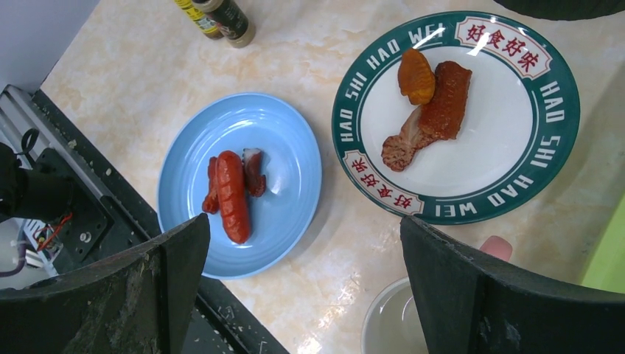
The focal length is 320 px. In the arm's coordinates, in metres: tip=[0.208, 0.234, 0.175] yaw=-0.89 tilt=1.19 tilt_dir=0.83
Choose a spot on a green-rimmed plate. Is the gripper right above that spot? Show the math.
Green-rimmed plate: at (478, 173)
Going straight down, the gripper lands at: (366, 250)
Error right in the image ≈ 0.101 m
Error up in the image ≈ 0.061 m
Image right, in the arm's axes = (cos(yaw), sin(yaw)) = (cos(-0.89), sin(-0.89)) = (0.629, -0.777)
Image up, in the arm's axes = (-sin(yaw), cos(yaw)) = (0.777, 0.629)
Move = error right × image right + error up × image up = 0.101 × (0.629, -0.777) + 0.061 × (0.777, 0.629) = (0.111, -0.040) m
Goal = tip + move = (0.208, 0.234) + (0.111, -0.040) = (0.319, 0.194) m
Length of the move = √(0.111² + (-0.040)²) = 0.118 m
Lined up (within 0.02 m)? 0.118 ≥ 0.02, so no
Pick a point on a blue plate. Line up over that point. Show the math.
Blue plate: at (248, 119)
Going straight down, the gripper lands at: (366, 250)
Error right in the image ≈ -0.125 m
Error up in the image ≈ 0.148 m
Image right, in the arm's axes = (cos(yaw), sin(yaw)) = (cos(-0.89), sin(-0.89)) = (0.629, -0.777)
Image up, in the arm's axes = (-sin(yaw), cos(yaw)) = (0.777, 0.629)
Move = error right × image right + error up × image up = -0.125 × (0.629, -0.777) + 0.148 × (0.777, 0.629) = (0.036, 0.190) m
Goal = tip + move = (0.208, 0.234) + (0.036, 0.190) = (0.244, 0.424) m
Length of the move = √(0.036² + 0.190²) = 0.193 m
Lined up to begin with (within 0.02 m)? 0.193 ≥ 0.02, so no
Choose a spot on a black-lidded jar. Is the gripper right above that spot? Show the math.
Black-lidded jar: at (244, 29)
Going straight down, the gripper lands at: (366, 250)
Error right in the image ≈ -0.132 m
Error up in the image ≈ 0.265 m
Image right, in the arm's axes = (cos(yaw), sin(yaw)) = (cos(-0.89), sin(-0.89)) = (0.629, -0.777)
Image up, in the arm's axes = (-sin(yaw), cos(yaw)) = (0.777, 0.629)
Move = error right × image right + error up × image up = -0.132 × (0.629, -0.777) + 0.265 × (0.777, 0.629) = (0.123, 0.269) m
Goal = tip + move = (0.208, 0.234) + (0.123, 0.269) = (0.331, 0.503) m
Length of the move = √(0.123² + 0.269²) = 0.296 m
Lined up (within 0.02 m)? 0.296 ≥ 0.02, so no
